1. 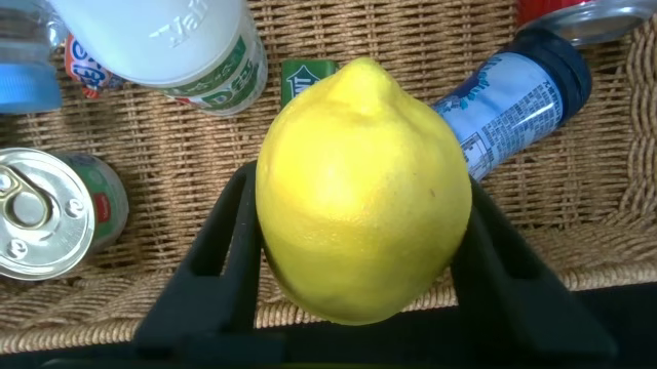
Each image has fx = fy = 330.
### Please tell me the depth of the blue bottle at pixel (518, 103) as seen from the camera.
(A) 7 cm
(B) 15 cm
B

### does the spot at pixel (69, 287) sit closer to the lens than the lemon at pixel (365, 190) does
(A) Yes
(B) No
B

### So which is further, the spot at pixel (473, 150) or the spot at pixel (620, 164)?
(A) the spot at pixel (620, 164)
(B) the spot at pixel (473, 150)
A

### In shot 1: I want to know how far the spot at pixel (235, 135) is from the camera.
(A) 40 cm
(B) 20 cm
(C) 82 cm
B

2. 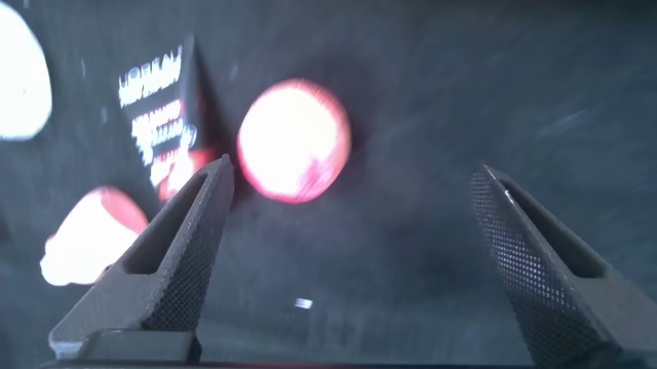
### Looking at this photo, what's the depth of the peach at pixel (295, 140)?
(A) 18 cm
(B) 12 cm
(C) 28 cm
A

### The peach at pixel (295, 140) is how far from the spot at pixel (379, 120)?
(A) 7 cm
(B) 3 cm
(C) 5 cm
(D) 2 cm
A

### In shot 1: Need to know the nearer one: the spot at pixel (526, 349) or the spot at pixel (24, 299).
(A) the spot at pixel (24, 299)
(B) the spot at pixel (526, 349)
B

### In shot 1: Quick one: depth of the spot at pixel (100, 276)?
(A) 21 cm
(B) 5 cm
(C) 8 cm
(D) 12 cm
A

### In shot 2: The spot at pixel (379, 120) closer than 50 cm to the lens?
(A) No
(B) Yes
B

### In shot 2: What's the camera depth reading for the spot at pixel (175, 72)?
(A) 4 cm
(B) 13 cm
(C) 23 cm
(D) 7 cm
C

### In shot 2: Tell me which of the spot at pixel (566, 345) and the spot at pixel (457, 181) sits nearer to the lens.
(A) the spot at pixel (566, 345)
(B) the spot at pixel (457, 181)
A

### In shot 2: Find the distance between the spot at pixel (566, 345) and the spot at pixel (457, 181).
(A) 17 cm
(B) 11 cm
A

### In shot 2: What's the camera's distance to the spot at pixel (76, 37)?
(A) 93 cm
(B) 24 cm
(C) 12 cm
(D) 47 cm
B

